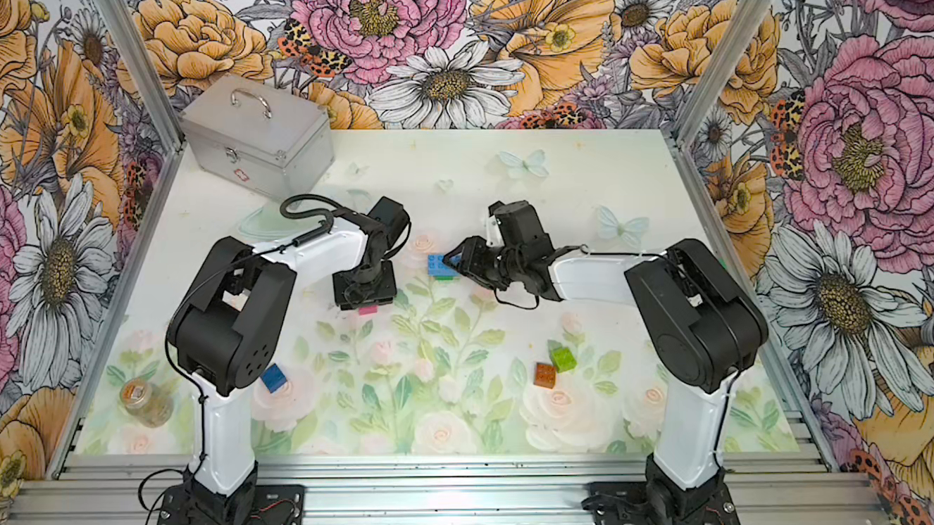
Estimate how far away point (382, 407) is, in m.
0.854
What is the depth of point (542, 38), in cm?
108.2
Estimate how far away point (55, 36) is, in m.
0.859
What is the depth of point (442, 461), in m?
0.823
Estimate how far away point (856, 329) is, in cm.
80.5
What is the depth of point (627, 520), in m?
0.747
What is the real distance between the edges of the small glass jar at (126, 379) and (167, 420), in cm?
9.7
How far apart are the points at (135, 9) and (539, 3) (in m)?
0.776
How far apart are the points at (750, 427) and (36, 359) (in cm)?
110.4
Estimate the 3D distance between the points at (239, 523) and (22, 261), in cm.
48.4
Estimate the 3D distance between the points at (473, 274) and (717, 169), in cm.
64.7
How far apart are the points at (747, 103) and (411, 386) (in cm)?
84.3
